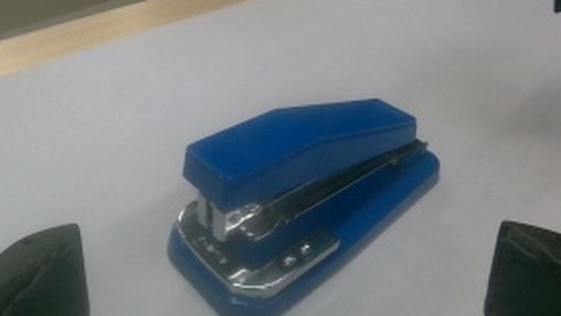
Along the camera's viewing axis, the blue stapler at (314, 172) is 15.5 cm out.
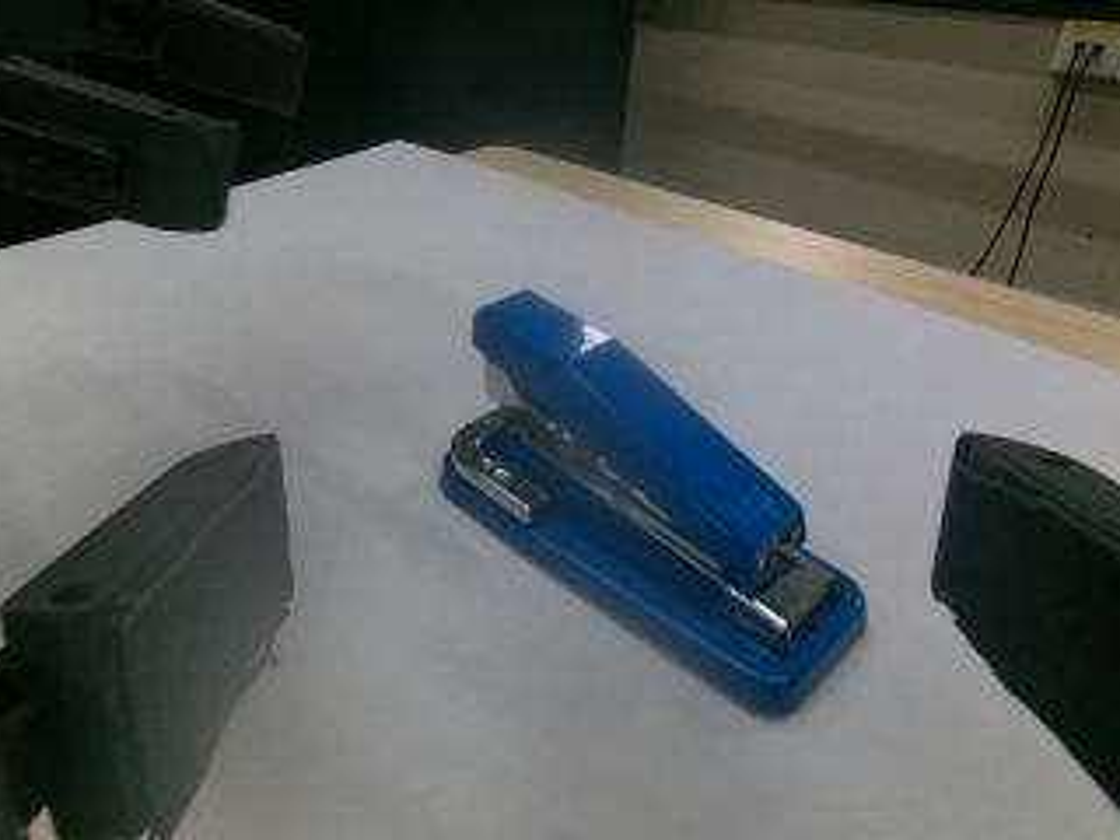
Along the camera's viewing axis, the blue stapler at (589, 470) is 22.1 cm out.
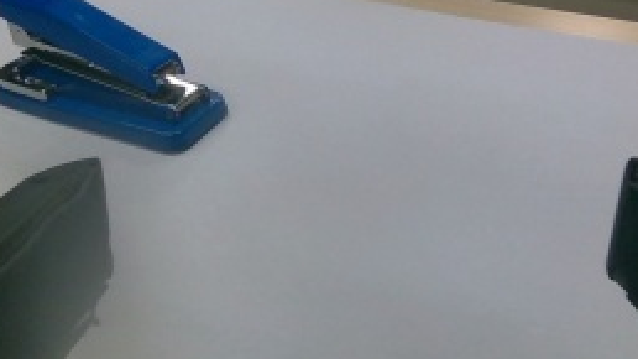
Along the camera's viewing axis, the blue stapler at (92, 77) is 28.2 cm out.
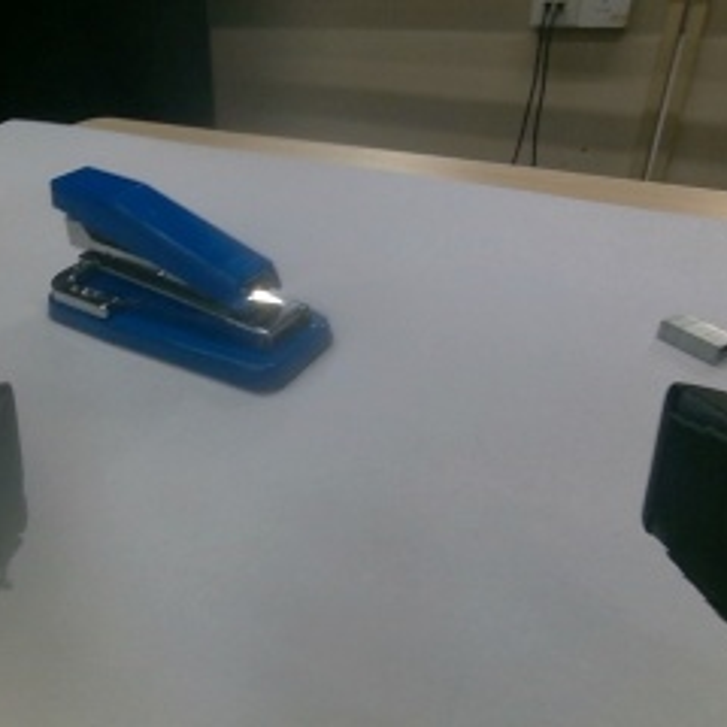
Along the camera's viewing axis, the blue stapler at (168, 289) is 27.3 cm out.
